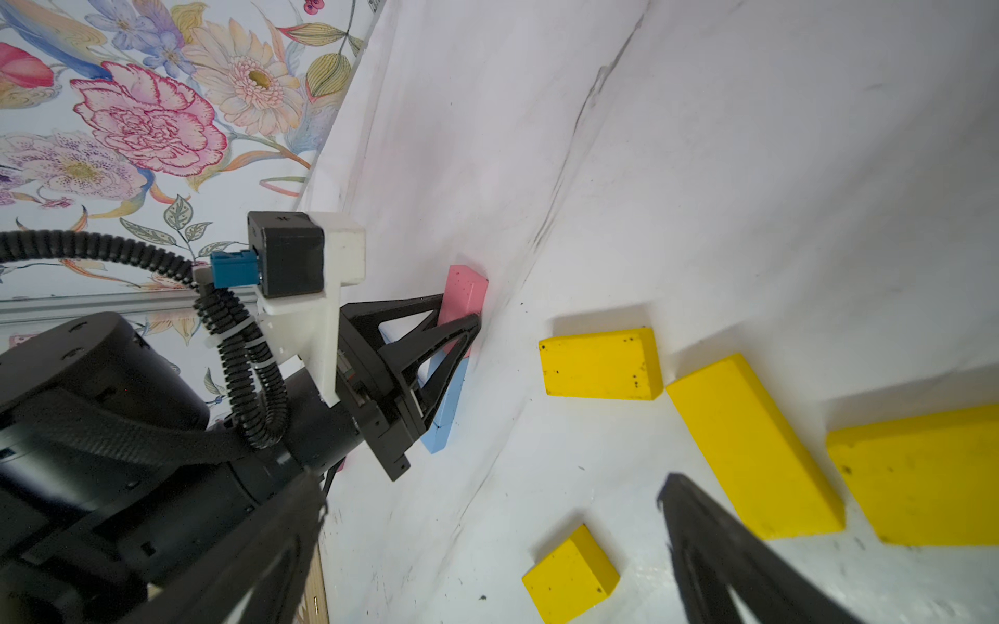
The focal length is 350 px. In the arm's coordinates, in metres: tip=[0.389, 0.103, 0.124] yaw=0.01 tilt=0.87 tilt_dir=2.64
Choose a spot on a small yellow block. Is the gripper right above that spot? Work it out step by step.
Small yellow block: pixel (605, 365)
Going straight down, the gripper lands at: (642, 403)
Offset right in the picture ≈ -0.019 m
Offset up in the picture ≈ 0.014 m
Picture right, in the arm's axes = (cos(yaw), sin(yaw)) = (cos(0.01), sin(0.01)) = (1.000, 0.010)
Picture up, in the arm's axes = (-sin(yaw), cos(yaw)) = (-0.010, 1.000)
Move = offset right × picture right + offset up × picture up = -0.019 × (1.000, 0.010) + 0.014 × (-0.010, 1.000) = (-0.019, 0.014) m
Target = tip + move = (0.389, 0.103) + (-0.019, 0.014) = (0.370, 0.117) m
Length of the move = √((-0.019)² + 0.014²) = 0.024 m
Lined up (within 0.02 m)? 0.024 ≥ 0.02, so no
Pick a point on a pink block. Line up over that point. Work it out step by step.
Pink block: pixel (466, 284)
Going straight down, the gripper lands at: (642, 403)
Offset right in the picture ≈ -0.124 m
Offset up in the picture ≈ 0.048 m
Picture right, in the arm's axes = (cos(yaw), sin(yaw)) = (cos(0.01), sin(0.01)) = (1.000, 0.010)
Picture up, in the arm's axes = (-sin(yaw), cos(yaw)) = (-0.010, 1.000)
Move = offset right × picture right + offset up × picture up = -0.124 × (1.000, 0.010) + 0.048 × (-0.010, 1.000) = (-0.124, 0.047) m
Target = tip + move = (0.389, 0.103) + (-0.124, 0.047) = (0.265, 0.150) m
Length of the move = √((-0.124)² + 0.047²) = 0.133 m
Already lined up (within 0.02 m)? 0.133 ≥ 0.02, so no
